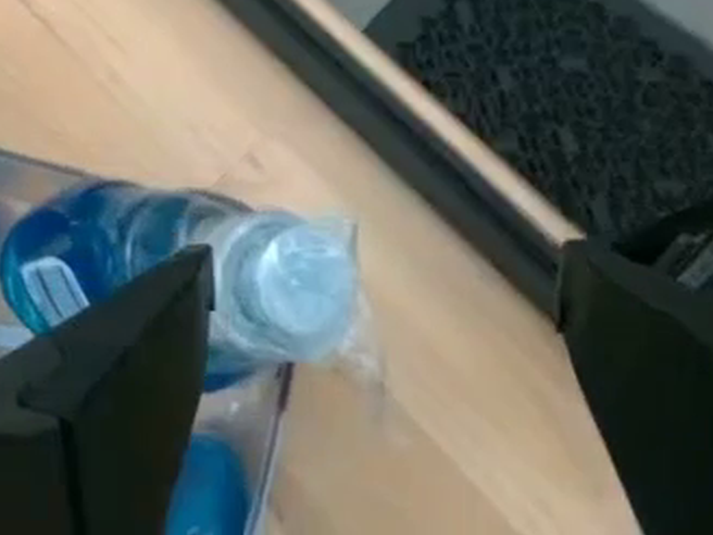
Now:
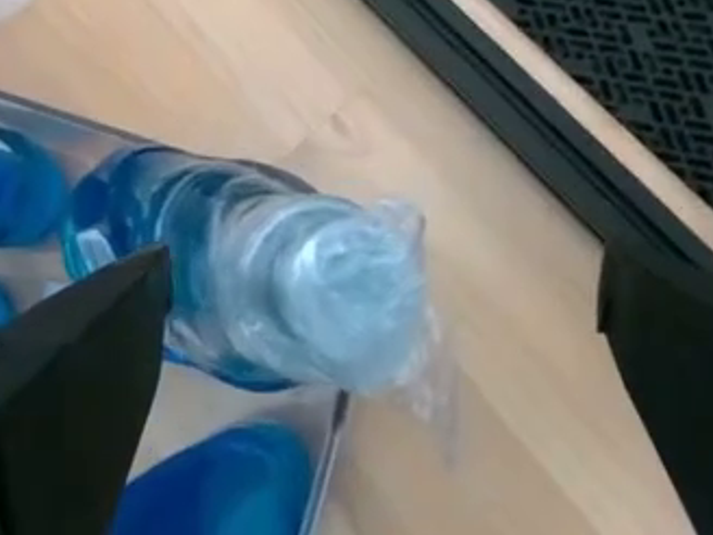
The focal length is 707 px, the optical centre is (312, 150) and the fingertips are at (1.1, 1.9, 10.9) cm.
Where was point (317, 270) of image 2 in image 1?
[280, 265]
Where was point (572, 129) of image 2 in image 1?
[458, 160]
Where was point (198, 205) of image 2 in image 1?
[164, 226]
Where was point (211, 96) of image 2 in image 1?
[134, 138]
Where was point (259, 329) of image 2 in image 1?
[229, 317]
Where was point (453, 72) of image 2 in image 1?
[352, 112]
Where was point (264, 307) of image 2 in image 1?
[233, 300]
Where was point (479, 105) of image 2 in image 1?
[376, 141]
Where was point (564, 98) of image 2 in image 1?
[450, 134]
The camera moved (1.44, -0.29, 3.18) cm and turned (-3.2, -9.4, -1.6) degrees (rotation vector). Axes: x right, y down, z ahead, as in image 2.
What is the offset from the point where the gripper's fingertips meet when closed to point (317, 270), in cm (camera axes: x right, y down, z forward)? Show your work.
Same point in image 1: (280, 265)
Lens distortion: small
With the camera's turn undone = (280, 265) rotated by (3.2, 9.4, 1.6) degrees = (394, 226)
Parallax in x = 394 - 317 = 77 px
Pixels from centre = 394 - 312 = 82 px
Depth = (focal length * move right - pixels from centre * move ahead) / parallax = (707 * 1.44 - 82 * 3.18) / 77 = (1018.08 - 260.76) / 77 = 757.32 / 77 = 9.8 cm
Right of the camera = (x - centre x) * depth / focal length = (317 - 312) * 9.8 / 707 = 0.1 cm
Down from the camera = (y - centre y) * depth / focal length = (270 - 150) * 9.8 / 707 = 1.7 cm
Offset = (right, down, depth) - fingertips = (0.1, 1.7, 9.8) - (1.1, 1.9, 10.9) = (-1.0, -0.2, -1.1) cm
Between the fingers? yes
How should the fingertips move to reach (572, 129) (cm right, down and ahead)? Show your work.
Same point in image 1: (458, 160)
Lens distortion: small, but the shift is too small to rely on once the turn is undone
Depth ~ 23.1 cm
Right of the camera = (x - centre x) * depth / focal length = (572 - 312) * 23.1 / 707 = 8.5 cm
Down from the camera = (y - centre y) * depth / focal length = (129 - 150) * 23.1 / 707 = -0.7 cm
Offset = (right, down, depth) - fingertips = (8.5, -0.7, 23.1) - (1.1, 1.9, 10.9) = (7.4, -2.6, 12.2) cm
Between the fingers? no
